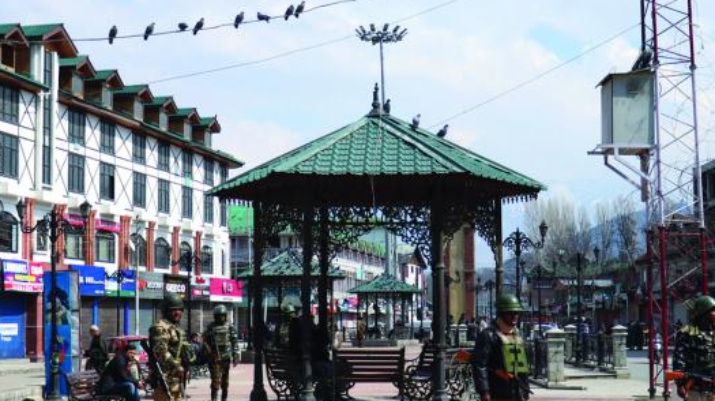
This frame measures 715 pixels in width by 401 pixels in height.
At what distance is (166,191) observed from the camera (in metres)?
58.5

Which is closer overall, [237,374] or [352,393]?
[352,393]

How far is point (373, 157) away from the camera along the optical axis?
14.3 m

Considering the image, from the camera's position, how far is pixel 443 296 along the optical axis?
45.6 feet

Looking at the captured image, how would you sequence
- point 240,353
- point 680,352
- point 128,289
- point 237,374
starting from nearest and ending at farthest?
1. point 680,352
2. point 237,374
3. point 240,353
4. point 128,289

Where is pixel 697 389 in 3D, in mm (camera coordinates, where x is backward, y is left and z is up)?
(-11594, -3842, -2128)

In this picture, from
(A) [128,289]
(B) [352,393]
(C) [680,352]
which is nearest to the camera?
(C) [680,352]

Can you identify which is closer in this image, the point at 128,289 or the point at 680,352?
the point at 680,352

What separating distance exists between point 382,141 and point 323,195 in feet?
3.91

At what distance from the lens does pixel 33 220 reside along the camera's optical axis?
4505 centimetres

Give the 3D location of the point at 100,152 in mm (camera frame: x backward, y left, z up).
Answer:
(-51431, 12729, 2385)

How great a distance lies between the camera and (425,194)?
16081 millimetres

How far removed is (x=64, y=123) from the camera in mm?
48129

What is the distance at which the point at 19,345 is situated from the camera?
44.8m

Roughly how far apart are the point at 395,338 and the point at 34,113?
25.5 metres

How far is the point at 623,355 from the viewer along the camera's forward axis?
100ft

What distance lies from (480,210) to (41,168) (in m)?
34.2

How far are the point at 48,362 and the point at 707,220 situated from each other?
61.0 metres

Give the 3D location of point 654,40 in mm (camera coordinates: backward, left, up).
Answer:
(-24933, -7128, 3839)

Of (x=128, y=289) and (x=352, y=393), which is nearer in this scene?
(x=352, y=393)

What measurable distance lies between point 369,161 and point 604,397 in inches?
427

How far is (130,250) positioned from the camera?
54080 mm

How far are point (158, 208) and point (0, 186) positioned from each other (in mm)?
15123
